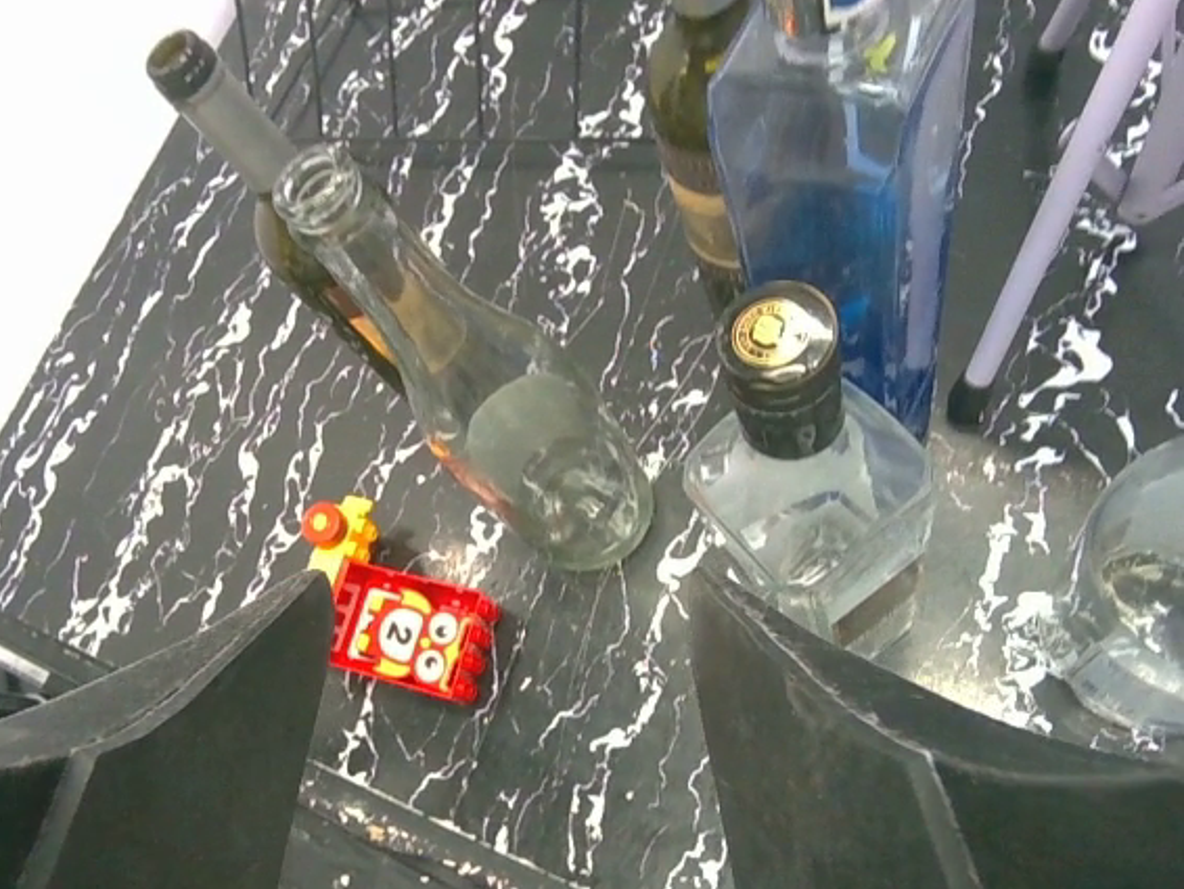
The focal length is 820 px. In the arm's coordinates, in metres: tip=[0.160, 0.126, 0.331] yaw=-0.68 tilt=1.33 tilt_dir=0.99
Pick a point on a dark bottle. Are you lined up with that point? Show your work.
Dark bottle: pixel (187, 67)
Spot straight below the gripper: (757, 769)
Gap right in the image ≈ -0.150 m
Gap up in the image ≈ 0.245 m
Image right, in the arm's axes = (cos(yaw), sin(yaw)) = (cos(-0.68), sin(-0.68)) = (0.778, -0.629)
Image up, in the arm's axes = (-sin(yaw), cos(yaw)) = (0.629, 0.778)
Move = gap right × image right + gap up × image up = -0.150 × (0.778, -0.629) + 0.245 × (0.629, 0.778) = (0.037, 0.285) m
New position = tip + move = (0.160, 0.126) + (0.037, 0.285) = (0.197, 0.411) m
Length of the move = √(0.037² + 0.285²) = 0.287 m
Lined up (within 0.02 m)? 0.287 ≥ 0.02, so no
